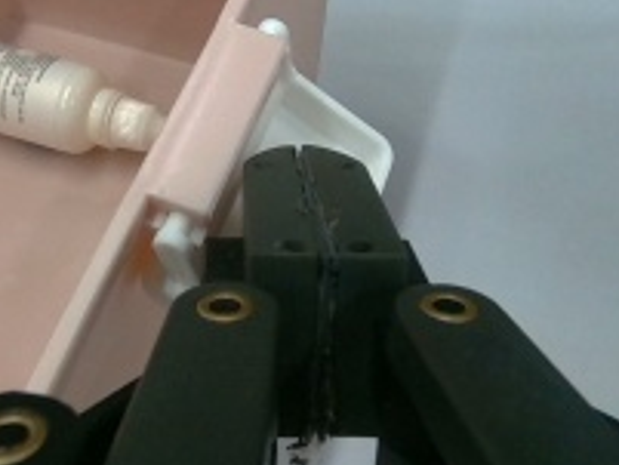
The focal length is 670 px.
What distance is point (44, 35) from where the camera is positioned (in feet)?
0.858

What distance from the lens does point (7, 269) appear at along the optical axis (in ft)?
0.707

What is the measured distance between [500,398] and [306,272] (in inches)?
1.20

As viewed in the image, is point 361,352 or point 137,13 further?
point 137,13

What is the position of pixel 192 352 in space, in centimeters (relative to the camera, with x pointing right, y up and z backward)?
(-1.2, -1.2, -6.9)

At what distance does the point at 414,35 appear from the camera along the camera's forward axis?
0.890ft

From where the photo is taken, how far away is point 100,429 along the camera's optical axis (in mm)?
65

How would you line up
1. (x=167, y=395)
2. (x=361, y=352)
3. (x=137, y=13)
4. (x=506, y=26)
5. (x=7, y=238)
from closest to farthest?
(x=167, y=395) → (x=361, y=352) → (x=7, y=238) → (x=137, y=13) → (x=506, y=26)

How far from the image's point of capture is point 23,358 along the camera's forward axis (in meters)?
0.202

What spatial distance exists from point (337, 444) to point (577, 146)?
0.139 metres

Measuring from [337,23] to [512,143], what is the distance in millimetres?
85

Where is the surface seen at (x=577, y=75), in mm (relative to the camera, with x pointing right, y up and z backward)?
(103, 61, -265)

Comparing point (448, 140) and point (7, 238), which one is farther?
point (448, 140)

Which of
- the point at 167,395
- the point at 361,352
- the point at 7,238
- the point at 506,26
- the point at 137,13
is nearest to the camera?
the point at 167,395

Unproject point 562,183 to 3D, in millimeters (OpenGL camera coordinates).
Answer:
(88, 18, -242)

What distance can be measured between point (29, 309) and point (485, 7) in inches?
8.38

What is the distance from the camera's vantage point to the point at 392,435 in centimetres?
8.2

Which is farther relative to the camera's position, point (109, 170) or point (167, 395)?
point (109, 170)

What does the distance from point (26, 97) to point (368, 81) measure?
12.5cm

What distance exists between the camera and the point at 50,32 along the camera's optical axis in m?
0.262

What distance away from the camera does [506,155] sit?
0.246 metres

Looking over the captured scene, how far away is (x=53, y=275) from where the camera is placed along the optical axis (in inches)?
8.47

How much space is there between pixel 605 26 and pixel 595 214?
0.296ft
